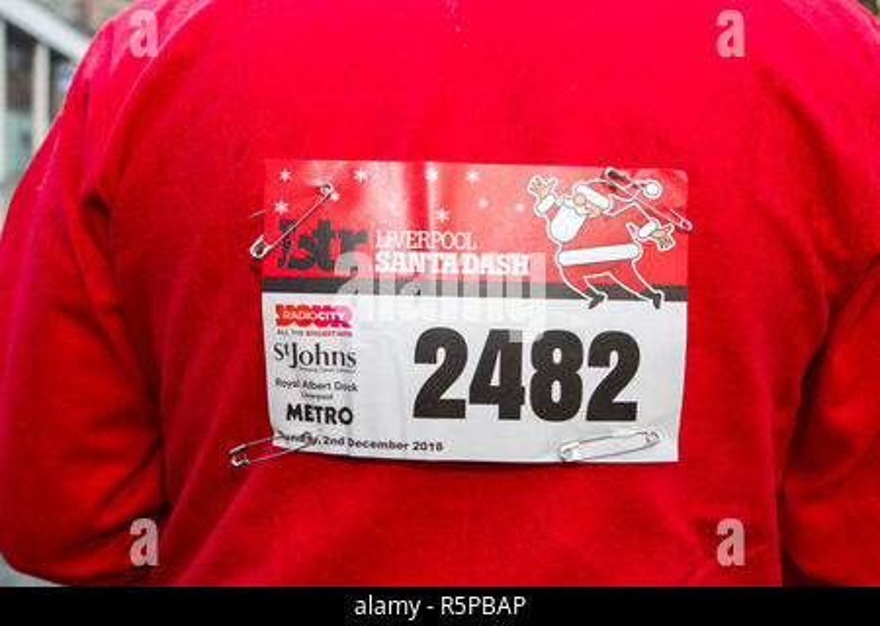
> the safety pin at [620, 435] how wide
That'd be about 1.1cm.
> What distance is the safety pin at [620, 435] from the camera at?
Roughly 57.6cm.
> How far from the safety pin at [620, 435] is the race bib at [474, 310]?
About 9.6cm, straight-line.
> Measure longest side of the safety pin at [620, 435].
5.0cm, roughly.
